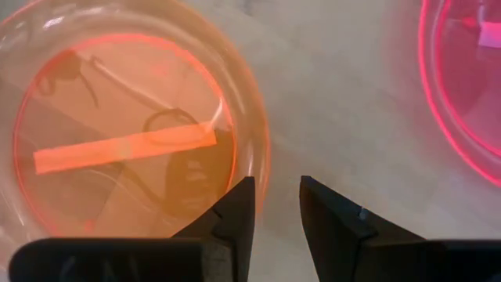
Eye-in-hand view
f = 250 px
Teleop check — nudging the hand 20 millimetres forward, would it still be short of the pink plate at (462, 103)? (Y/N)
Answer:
Y
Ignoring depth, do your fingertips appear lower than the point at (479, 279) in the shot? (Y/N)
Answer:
N
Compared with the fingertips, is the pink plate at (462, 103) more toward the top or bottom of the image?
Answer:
top
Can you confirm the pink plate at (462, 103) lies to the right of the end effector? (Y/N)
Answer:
Y
